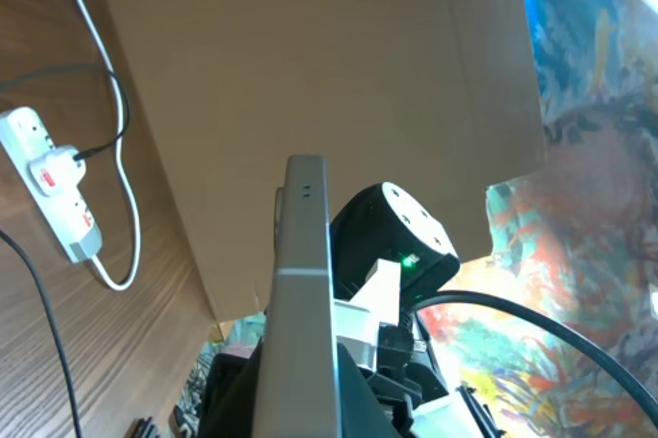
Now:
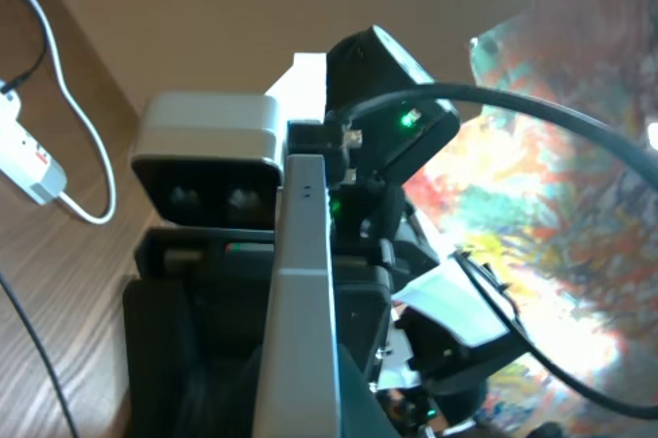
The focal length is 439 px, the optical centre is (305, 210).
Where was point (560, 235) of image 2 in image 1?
[558, 388]
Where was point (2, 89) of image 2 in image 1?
[74, 156]
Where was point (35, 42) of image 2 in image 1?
[109, 123]
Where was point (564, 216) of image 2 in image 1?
[563, 369]
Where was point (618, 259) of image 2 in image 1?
[617, 428]
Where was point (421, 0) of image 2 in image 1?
[447, 145]
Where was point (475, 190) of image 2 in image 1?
[474, 325]
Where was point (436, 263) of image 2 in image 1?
[445, 392]
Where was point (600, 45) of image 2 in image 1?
[607, 208]
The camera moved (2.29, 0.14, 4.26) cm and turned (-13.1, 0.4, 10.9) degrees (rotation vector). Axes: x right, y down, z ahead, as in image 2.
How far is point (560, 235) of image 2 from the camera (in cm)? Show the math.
Match in image 1: (558, 388)
Lens distortion: small
Without the rotation = (558, 388) rotated by (13.1, -0.4, -10.9) degrees = (560, 233)
Disparity in y = 233 - 235 = -2 px, too small to triangulate
Depth ≈ 271.8 cm
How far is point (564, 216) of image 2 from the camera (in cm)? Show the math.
Match in image 1: (563, 369)
Lens distortion: small
Without the rotation = (563, 369) rotated by (13.1, -0.4, -10.9) degrees = (563, 215)
Disparity in x = 563 - 564 = -1 px, too small to triangulate
Depth ≈ 264.6 cm
